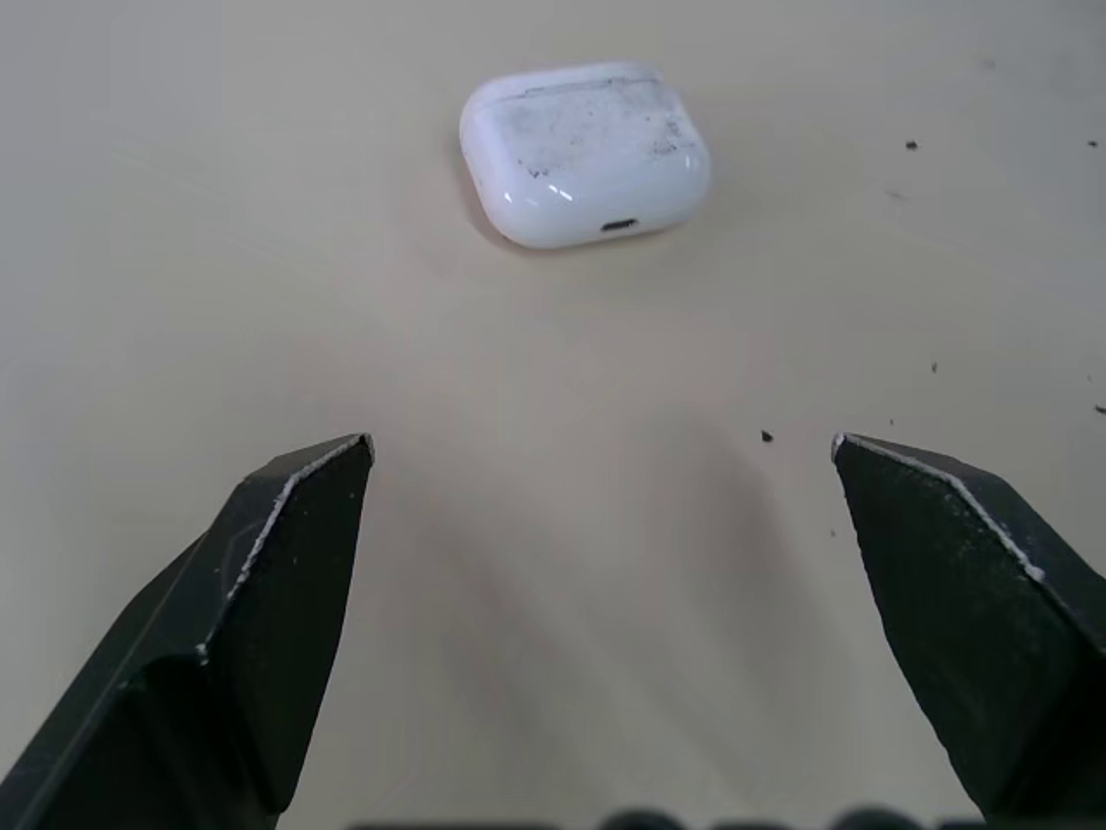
Quick check: the earbud case wider than 9cm?
=> no
Let me know the depth of the earbud case. Measure in cm.
=> I'd say 13cm.
